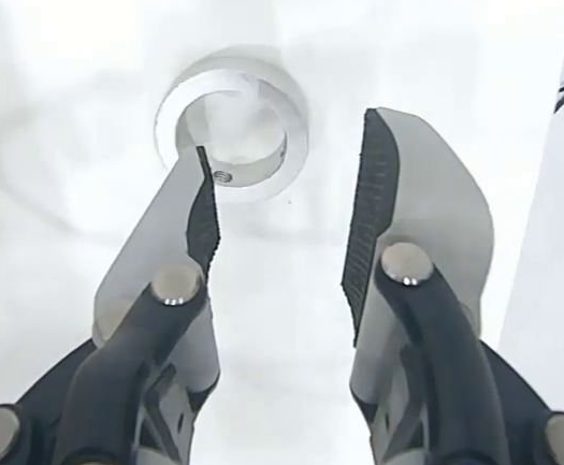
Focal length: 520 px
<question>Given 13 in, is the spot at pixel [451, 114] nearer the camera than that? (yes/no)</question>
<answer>yes</answer>
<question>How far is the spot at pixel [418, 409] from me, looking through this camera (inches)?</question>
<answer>The camera is 3.1 in from the spot at pixel [418, 409].</answer>
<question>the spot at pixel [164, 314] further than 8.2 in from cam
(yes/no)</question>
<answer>no</answer>
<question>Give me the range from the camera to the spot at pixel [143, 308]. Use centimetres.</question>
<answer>The depth is 8.7 cm.</answer>
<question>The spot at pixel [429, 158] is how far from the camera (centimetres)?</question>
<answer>About 10.2 cm.</answer>
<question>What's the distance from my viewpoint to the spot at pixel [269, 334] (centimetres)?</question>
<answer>The camera is 25.5 cm from the spot at pixel [269, 334].</answer>
